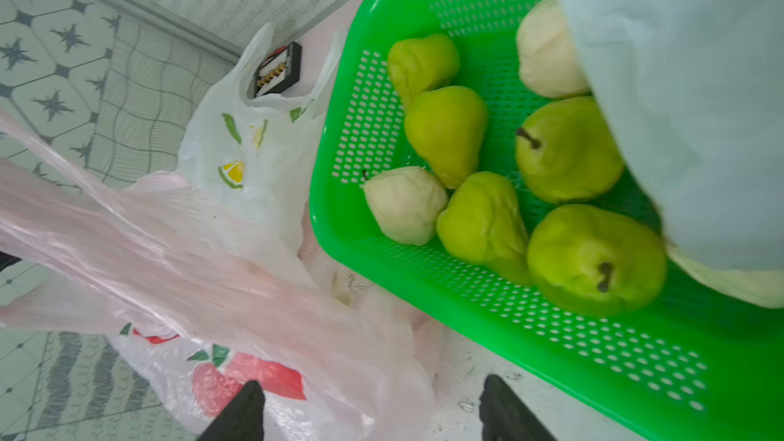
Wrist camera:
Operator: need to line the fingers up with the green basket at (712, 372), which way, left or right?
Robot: right
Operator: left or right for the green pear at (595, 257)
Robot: right
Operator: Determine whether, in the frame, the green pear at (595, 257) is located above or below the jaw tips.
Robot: above
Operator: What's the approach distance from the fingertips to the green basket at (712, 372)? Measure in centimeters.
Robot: 5.6
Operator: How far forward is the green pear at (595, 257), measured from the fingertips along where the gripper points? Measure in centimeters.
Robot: 7.9
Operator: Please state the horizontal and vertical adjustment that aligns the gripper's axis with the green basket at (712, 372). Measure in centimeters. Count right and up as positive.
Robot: [17.8, -5.9]
